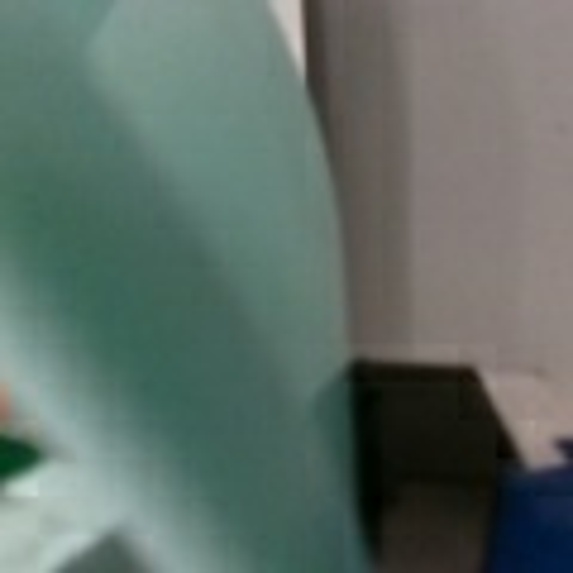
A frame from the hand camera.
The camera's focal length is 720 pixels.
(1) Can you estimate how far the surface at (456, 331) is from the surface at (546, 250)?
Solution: 0.023 m.
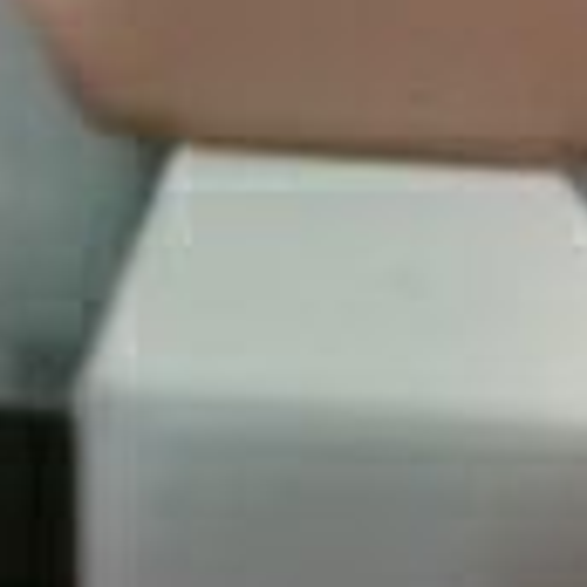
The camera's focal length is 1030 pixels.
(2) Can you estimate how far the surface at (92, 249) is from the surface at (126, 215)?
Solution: 0.003 m.
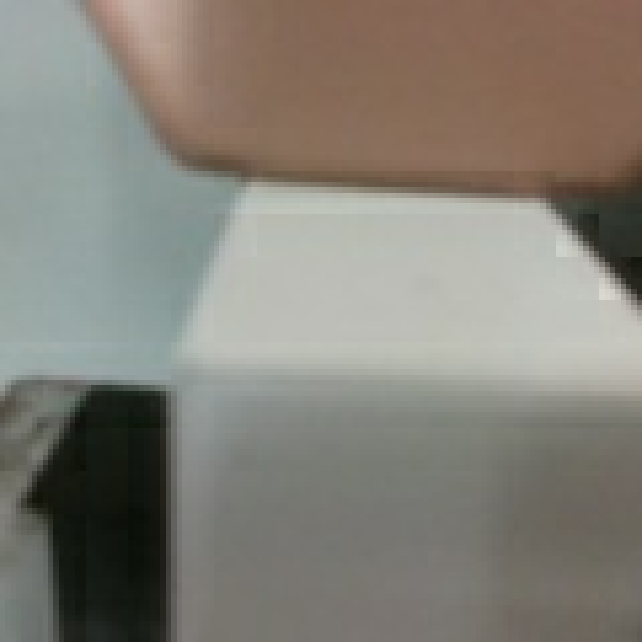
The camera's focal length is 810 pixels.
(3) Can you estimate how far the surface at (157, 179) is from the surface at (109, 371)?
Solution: 0.069 m.
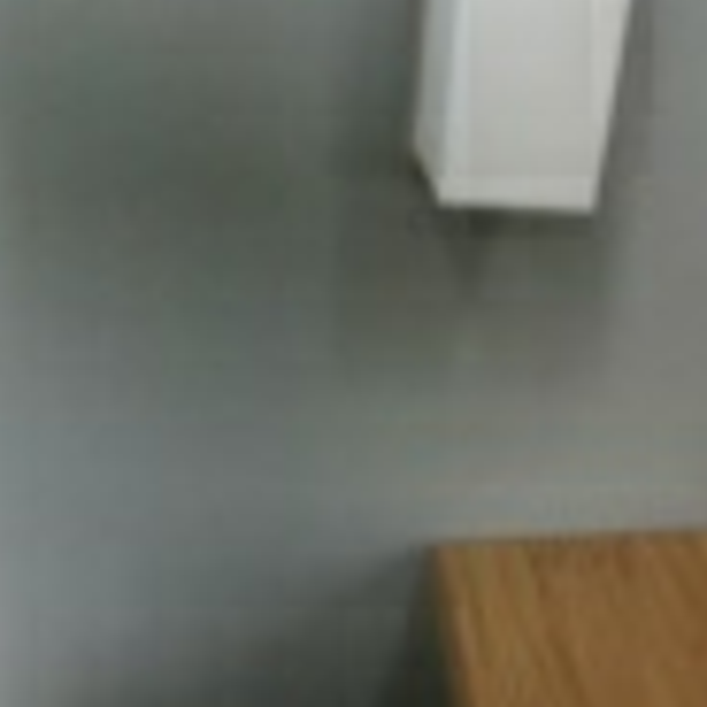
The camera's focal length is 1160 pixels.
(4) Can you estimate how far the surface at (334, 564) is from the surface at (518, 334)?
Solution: 0.053 m.
